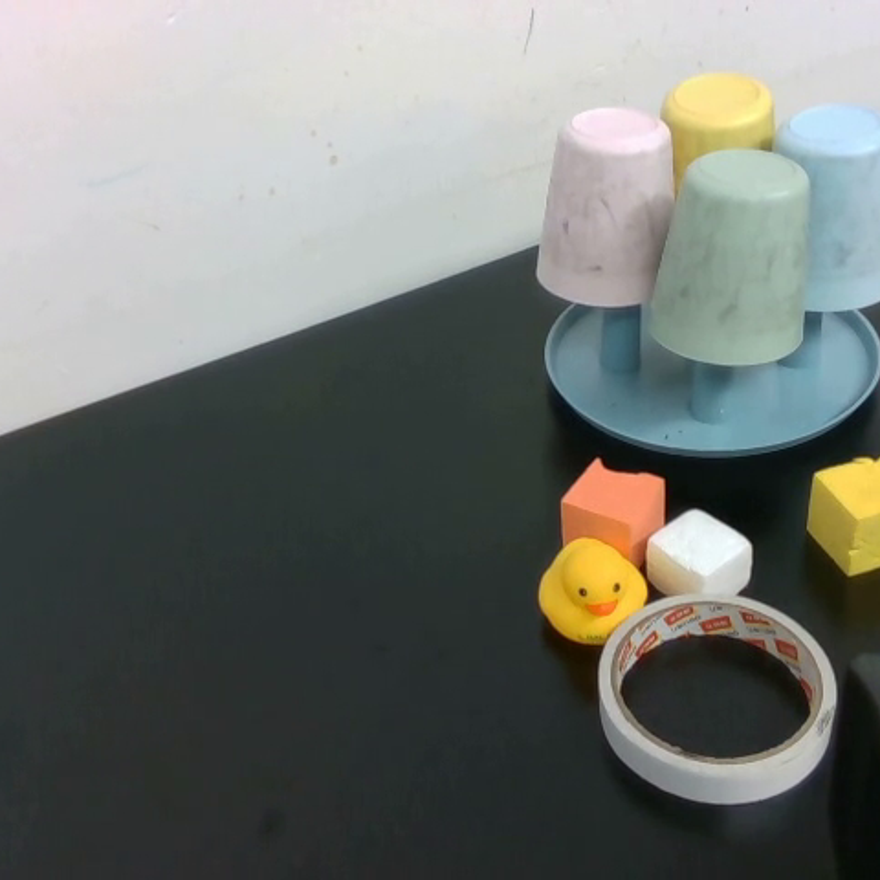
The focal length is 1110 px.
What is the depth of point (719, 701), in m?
0.458
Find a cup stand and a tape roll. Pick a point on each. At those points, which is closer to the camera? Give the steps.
Cup stand: pixel (712, 426), depth ≈ 61.0 cm
Tape roll: pixel (715, 699), depth ≈ 45.9 cm
Comparison: 45.9 < 61.0
Closer: tape roll
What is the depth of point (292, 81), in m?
0.664
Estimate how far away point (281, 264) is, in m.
0.714
